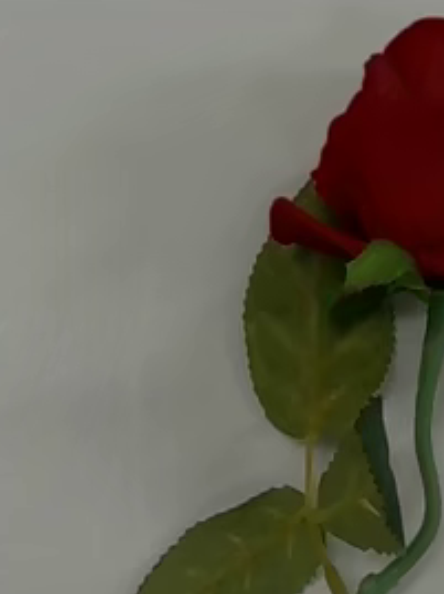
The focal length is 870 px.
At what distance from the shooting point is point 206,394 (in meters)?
0.24

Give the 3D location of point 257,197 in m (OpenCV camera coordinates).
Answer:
(0.010, -0.029, 0.253)

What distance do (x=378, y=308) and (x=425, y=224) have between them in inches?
2.23

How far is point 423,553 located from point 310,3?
167 millimetres

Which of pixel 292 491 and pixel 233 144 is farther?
pixel 233 144

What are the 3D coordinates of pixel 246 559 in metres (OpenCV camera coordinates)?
(0.007, 0.070, 0.228)

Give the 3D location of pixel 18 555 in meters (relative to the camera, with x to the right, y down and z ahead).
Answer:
(-0.053, 0.068, 0.226)

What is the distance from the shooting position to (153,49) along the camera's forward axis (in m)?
0.26

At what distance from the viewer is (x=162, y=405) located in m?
0.24

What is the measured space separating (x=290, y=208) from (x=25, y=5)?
10.8 centimetres

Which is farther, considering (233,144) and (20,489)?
(233,144)

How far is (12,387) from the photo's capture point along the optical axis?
9.27 inches

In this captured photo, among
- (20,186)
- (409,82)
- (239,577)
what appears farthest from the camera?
(20,186)

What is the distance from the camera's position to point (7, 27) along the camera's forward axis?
10.15 inches

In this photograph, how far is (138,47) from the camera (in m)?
0.26

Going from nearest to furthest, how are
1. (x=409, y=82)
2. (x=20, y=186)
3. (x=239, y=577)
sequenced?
(x=409, y=82), (x=239, y=577), (x=20, y=186)

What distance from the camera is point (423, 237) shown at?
0.19 meters

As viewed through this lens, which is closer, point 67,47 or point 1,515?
point 1,515

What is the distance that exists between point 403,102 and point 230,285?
7.6cm

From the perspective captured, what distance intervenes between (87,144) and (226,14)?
59 millimetres

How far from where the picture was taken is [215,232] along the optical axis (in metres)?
0.25

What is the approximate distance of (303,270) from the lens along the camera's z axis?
24.4 centimetres

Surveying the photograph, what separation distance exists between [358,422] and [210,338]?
0.155ft
